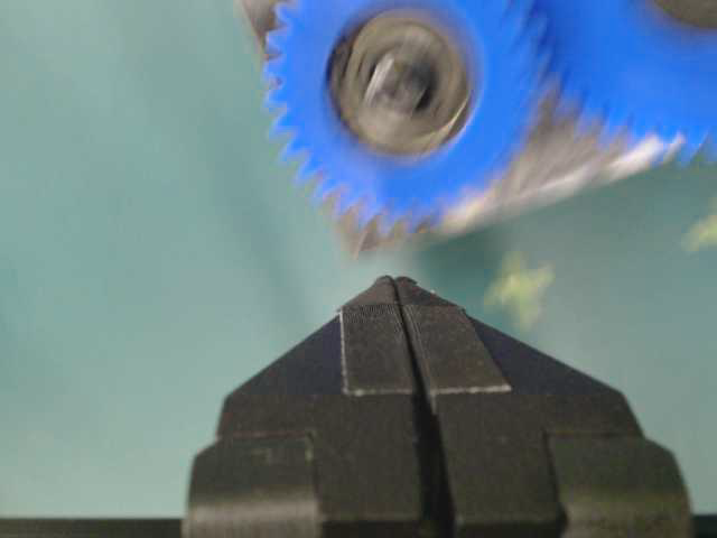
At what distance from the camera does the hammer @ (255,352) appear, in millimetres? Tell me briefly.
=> I can't see the hammer here.
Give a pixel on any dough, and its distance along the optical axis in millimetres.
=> I can't see the dough here.
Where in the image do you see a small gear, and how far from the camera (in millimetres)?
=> (336,169), 172 millimeters
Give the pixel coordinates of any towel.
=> I don't see any towel in this image.
